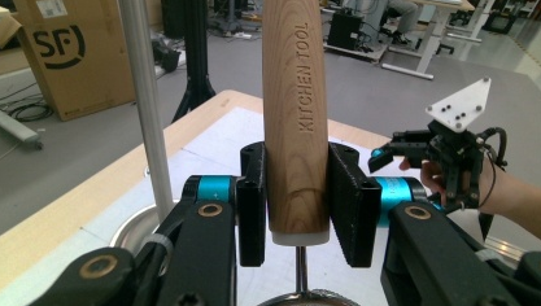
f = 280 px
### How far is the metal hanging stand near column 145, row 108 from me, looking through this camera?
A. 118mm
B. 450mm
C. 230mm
C

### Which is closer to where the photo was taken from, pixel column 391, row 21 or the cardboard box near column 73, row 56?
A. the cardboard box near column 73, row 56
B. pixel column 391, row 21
A

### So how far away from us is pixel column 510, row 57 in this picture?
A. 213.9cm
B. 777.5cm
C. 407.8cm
C

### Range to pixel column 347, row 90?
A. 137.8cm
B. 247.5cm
B

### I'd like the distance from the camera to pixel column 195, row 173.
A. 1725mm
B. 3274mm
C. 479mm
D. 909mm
C

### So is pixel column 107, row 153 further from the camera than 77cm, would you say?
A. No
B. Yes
B

